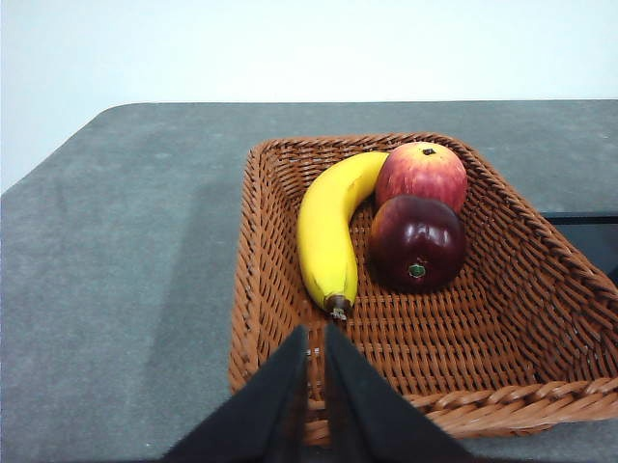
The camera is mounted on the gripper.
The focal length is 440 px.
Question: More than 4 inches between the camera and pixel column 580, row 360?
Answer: Yes

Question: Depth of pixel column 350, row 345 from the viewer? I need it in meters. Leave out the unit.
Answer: 0.107

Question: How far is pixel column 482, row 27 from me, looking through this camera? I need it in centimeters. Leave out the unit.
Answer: 66.7

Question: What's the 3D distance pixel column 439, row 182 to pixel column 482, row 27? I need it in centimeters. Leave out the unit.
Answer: 47.0

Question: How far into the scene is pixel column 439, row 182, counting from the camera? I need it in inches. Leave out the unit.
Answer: 12.6

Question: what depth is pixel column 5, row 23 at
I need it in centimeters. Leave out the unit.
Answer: 61.7

